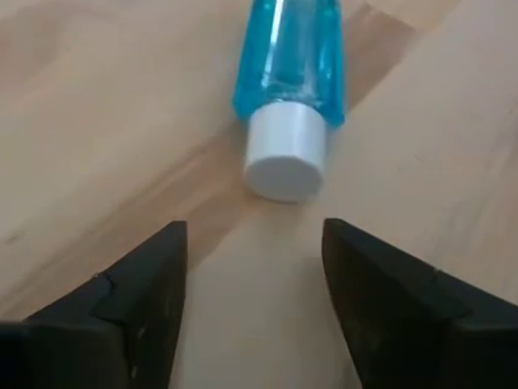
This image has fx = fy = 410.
Looking through the camera, the small blue bottle is about 12 cm away.
To touch the white cap, the robot must shift its gripper 1 cm to the right, 2 cm up and 1 cm forward.
Seen from the wrist camera, the small blue bottle is offset from the fingertips by 1 cm to the right.
